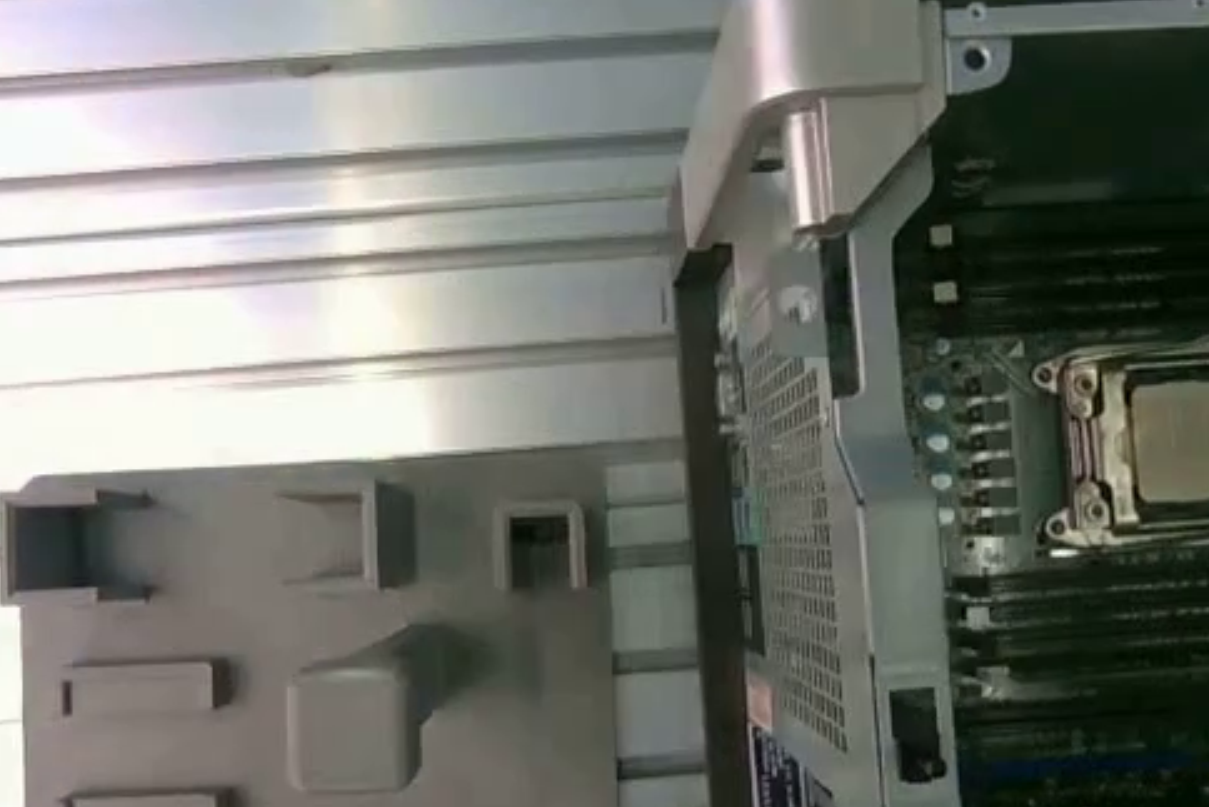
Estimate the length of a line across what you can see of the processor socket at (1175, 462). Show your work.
Actual size ≈ 7.3 cm
Endpoints: (1166, 343), (1182, 543)
Apparent size = √((1182 − 1166)² + (543 − 343)²) = 201 px
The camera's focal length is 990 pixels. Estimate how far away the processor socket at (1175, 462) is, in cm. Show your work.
Distance = focal length × actual size / apparent size = 990 × 7.3 / 201 = 36.0 cm
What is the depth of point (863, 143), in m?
0.214
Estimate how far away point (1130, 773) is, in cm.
35.0
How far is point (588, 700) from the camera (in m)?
0.367
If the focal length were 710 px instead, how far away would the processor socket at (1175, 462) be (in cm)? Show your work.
Distance = focal length × actual size / apparent size = 710 × 7.3 / 201 = 25.8 cm
